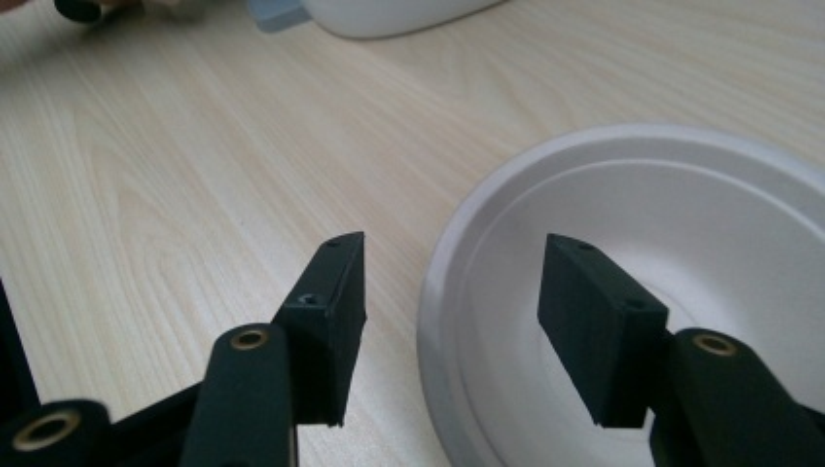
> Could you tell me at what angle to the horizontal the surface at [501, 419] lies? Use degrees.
63 degrees.
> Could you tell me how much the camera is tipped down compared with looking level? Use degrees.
63 degrees.
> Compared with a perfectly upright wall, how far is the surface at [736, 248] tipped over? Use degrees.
24 degrees.
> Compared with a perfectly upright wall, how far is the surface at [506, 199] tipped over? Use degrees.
33 degrees.
